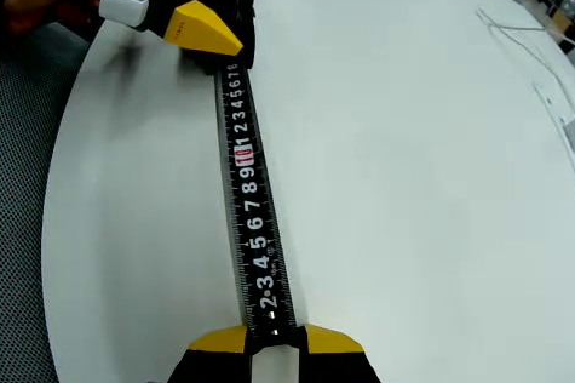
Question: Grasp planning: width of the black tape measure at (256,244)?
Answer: roughly 2.2 cm

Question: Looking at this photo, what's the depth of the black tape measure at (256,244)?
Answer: Estimated at 11.6 cm.

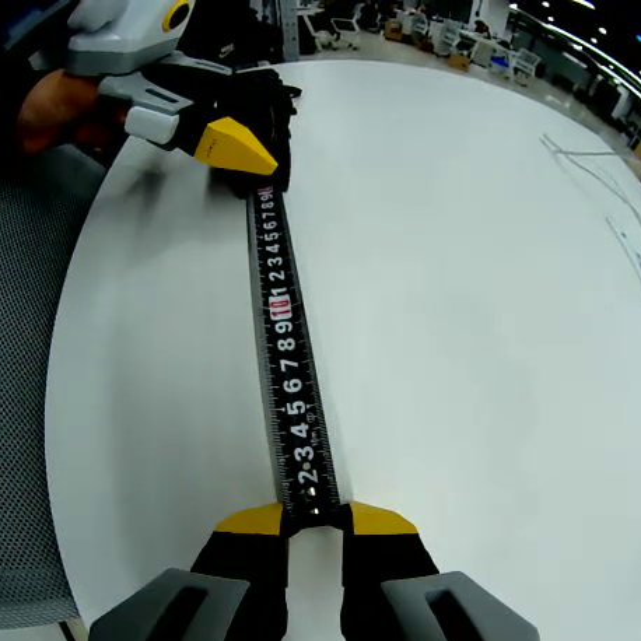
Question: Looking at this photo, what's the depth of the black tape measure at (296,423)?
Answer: Estimated at 11.4 cm.

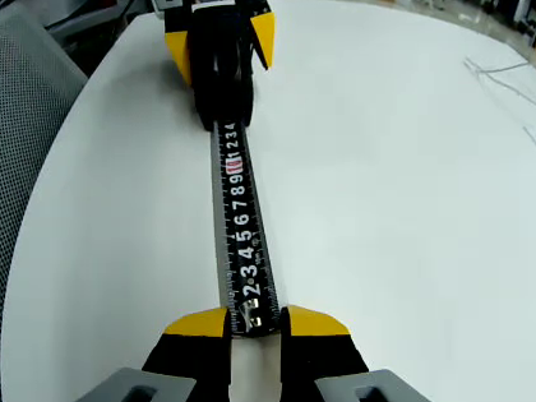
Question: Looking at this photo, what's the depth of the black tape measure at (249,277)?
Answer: Estimated at 12.6 cm.

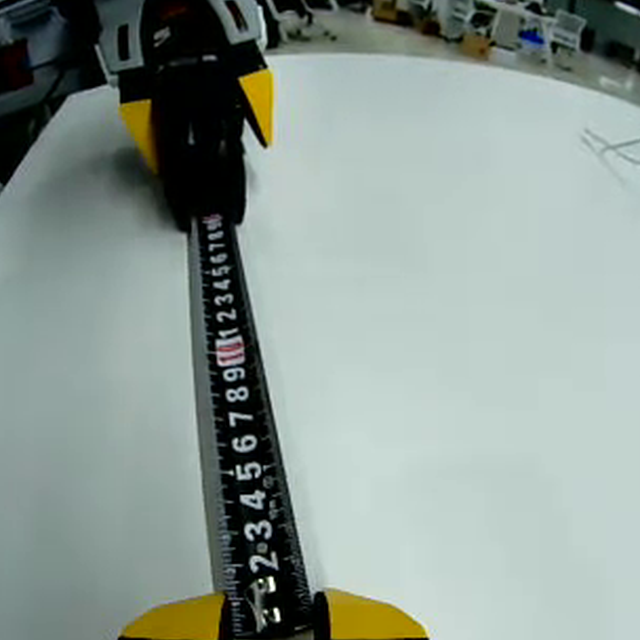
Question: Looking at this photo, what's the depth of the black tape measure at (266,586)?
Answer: Estimated at 11.8 cm.

